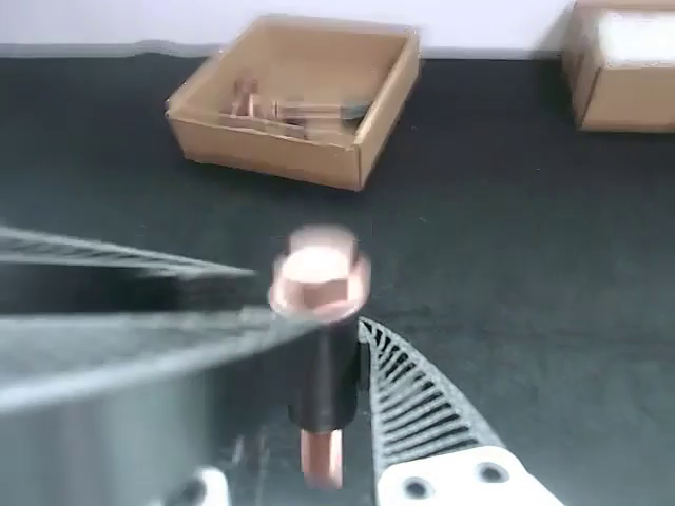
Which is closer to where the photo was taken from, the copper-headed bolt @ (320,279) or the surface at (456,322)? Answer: The copper-headed bolt @ (320,279)
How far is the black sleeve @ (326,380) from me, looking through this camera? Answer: 11.3 centimeters
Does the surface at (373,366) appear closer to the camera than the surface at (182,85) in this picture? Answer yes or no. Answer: Yes
